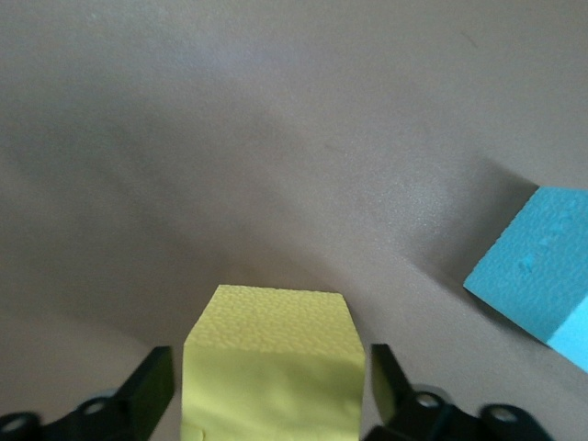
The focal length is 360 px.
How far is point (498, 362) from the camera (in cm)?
17.9
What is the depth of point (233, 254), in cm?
16.9
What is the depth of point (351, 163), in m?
0.163
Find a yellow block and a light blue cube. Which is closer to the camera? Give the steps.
Yellow block: at (274, 357), depth ≈ 11.4 cm
Light blue cube: at (531, 276), depth ≈ 13.8 cm
Comparison: 11.4 < 13.8
Closer to the camera: yellow block
